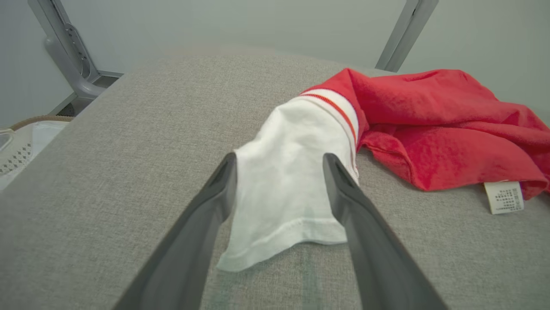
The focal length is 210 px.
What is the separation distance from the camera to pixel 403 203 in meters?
0.185

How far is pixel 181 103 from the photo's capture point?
0.795 feet

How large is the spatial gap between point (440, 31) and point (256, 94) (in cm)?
61.8

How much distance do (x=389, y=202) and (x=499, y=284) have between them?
10.1cm

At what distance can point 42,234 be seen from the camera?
0.144m

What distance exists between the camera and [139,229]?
151 millimetres

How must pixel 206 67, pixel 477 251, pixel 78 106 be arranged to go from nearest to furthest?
pixel 477 251
pixel 206 67
pixel 78 106

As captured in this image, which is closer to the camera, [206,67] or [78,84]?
[206,67]

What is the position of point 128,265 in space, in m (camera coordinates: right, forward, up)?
(-0.099, 0.137, -0.079)

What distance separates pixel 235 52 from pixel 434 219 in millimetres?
339

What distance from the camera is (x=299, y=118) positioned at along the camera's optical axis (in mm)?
128

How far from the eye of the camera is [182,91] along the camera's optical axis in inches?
10.18

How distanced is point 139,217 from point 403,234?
208 millimetres

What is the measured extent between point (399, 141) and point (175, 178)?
217mm

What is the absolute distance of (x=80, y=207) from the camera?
15.8cm

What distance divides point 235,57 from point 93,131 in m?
0.210

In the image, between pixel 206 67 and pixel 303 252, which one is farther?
pixel 206 67

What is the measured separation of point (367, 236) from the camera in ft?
0.219

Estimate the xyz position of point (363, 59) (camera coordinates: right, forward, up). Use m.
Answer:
(0.271, 0.639, 0.271)

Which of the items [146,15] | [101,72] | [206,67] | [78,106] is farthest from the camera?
[101,72]

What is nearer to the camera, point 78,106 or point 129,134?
point 129,134

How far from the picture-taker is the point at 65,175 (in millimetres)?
176

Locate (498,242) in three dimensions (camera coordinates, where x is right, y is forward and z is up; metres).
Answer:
(0.194, 0.170, -0.082)
